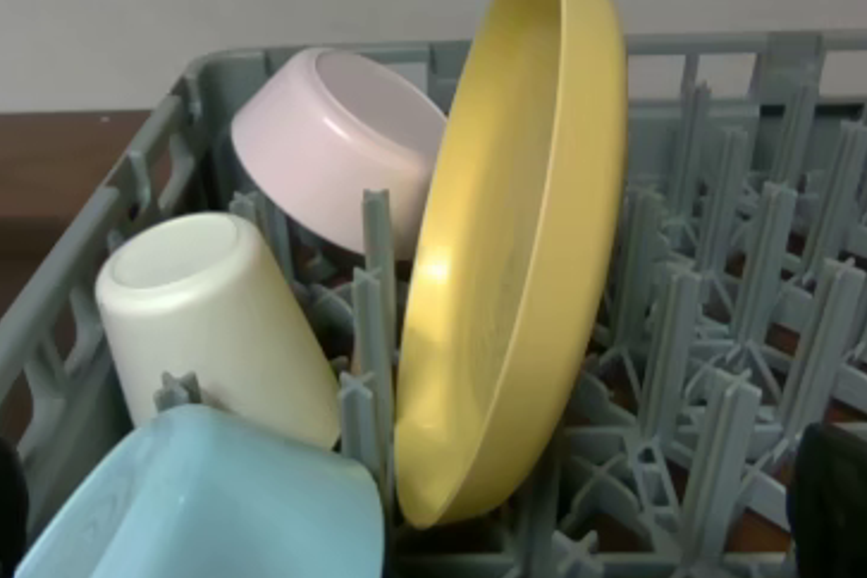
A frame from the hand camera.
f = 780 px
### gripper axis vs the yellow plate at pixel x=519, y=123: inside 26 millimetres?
No.

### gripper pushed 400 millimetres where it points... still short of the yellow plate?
No.

